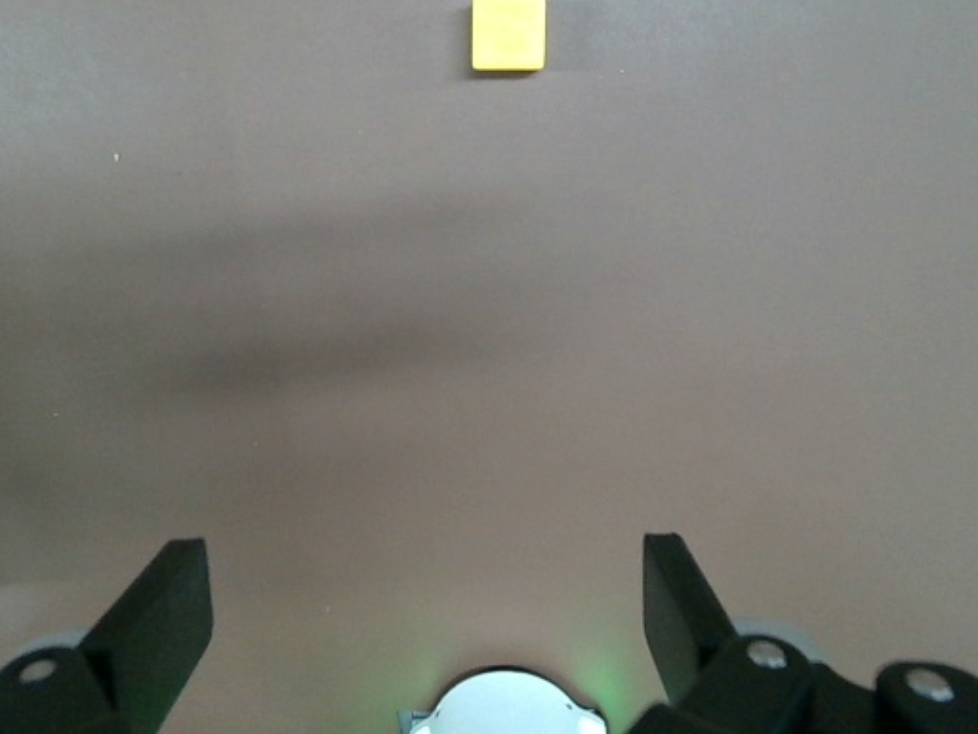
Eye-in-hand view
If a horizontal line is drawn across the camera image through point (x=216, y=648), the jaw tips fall above it.
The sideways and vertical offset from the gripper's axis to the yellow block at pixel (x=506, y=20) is 3.5 cm right and 19.7 cm up.
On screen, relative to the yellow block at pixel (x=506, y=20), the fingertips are lower.
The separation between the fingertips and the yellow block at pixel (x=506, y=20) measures 41.9 cm.
